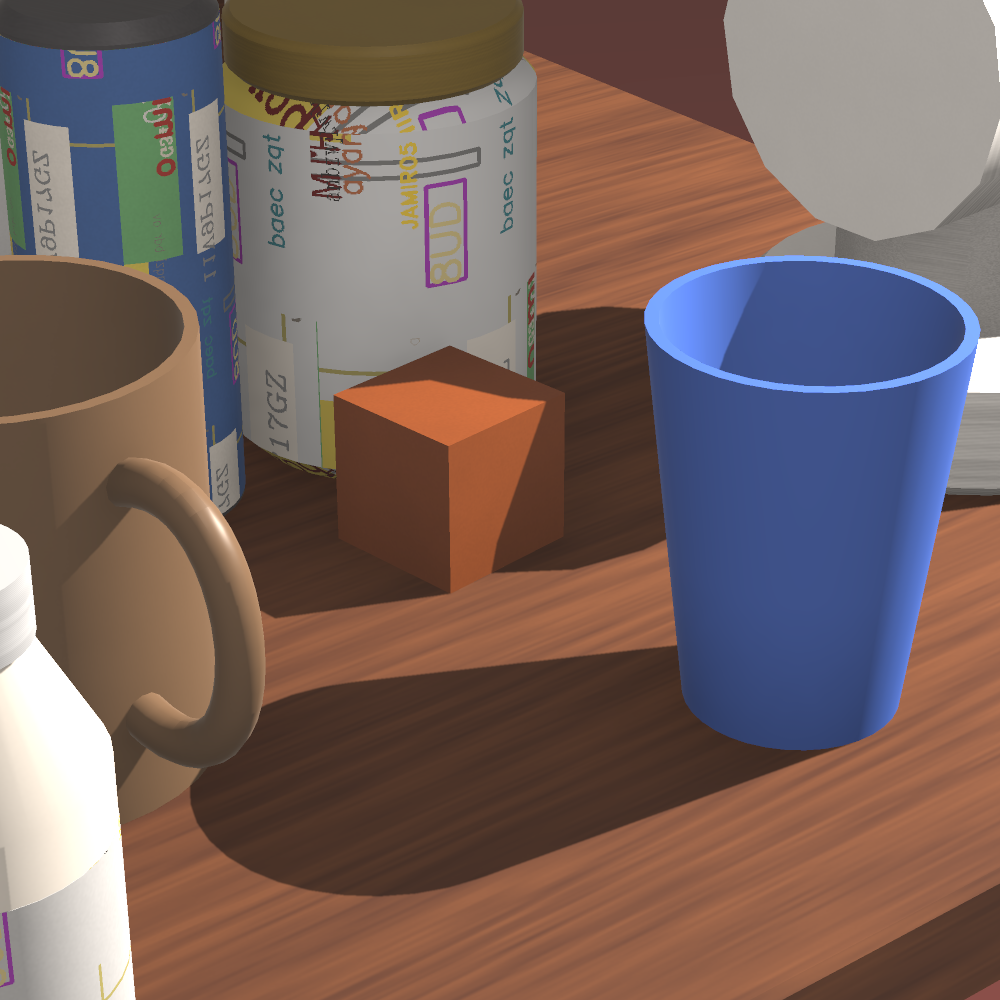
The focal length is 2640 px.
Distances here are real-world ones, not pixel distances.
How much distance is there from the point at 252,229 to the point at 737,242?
0.707 ft

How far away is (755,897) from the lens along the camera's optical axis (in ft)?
1.728

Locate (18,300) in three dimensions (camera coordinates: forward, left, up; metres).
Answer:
(0.573, 0.104, 0.043)

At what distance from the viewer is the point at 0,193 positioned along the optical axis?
0.792 m

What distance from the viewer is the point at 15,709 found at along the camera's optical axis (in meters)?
0.403

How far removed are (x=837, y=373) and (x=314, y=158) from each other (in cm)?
14.1

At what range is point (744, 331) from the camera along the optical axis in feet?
1.916

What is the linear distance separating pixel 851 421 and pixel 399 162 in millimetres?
161

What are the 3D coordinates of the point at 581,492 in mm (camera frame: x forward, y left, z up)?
(679, -21, 2)

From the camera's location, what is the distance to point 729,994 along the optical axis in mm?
500

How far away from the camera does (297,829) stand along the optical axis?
54.8 centimetres

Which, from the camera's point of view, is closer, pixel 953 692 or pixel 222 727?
pixel 222 727

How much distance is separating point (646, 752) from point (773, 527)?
6.3 centimetres

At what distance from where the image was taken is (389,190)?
641mm

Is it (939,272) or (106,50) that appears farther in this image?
(939,272)

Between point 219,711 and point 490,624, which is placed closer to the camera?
point 219,711

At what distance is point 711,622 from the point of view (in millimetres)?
564
